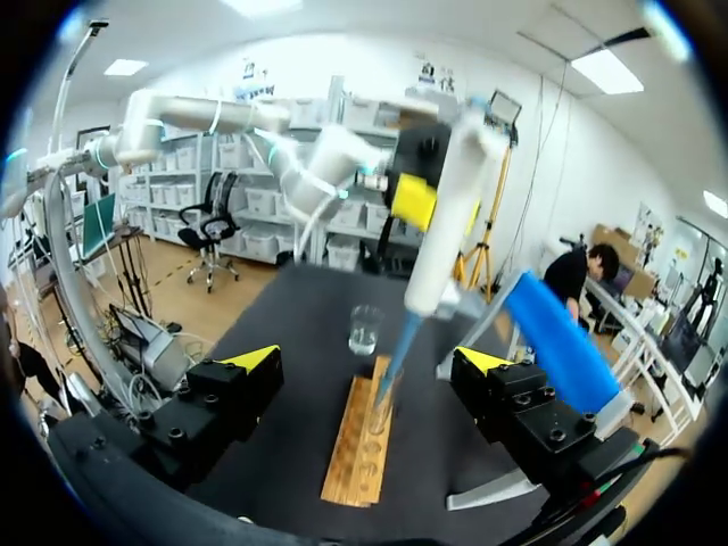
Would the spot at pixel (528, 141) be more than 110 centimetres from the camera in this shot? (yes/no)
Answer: yes
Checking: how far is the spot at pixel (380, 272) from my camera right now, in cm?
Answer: 152.1
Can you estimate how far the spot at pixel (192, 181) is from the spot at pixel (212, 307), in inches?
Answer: 65.8
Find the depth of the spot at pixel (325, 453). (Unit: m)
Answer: 0.278
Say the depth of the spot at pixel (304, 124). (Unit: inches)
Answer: 64.9
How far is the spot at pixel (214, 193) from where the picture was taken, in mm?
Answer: 1808
